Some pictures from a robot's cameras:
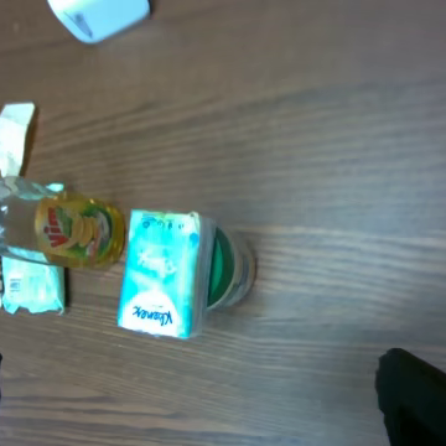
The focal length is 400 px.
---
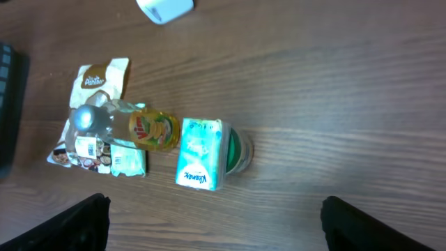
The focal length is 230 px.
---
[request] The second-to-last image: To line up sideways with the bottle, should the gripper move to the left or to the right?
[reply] left
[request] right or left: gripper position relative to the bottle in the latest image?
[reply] right
